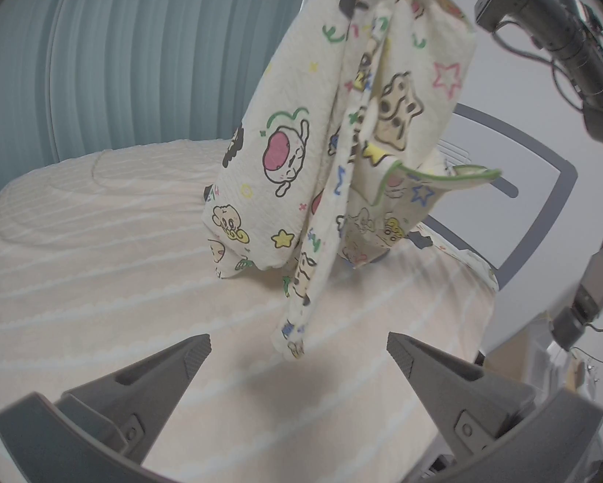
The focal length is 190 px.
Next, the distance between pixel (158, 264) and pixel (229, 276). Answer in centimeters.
About 13.1 centimeters apart.
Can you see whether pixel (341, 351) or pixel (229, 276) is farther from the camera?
My answer is pixel (229, 276).
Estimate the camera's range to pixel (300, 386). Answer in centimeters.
It's 19.3 centimeters away.
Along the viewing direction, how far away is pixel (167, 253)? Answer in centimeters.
I'd estimate 29.7 centimeters.
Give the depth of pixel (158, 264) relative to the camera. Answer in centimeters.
That's 27.5 centimeters.
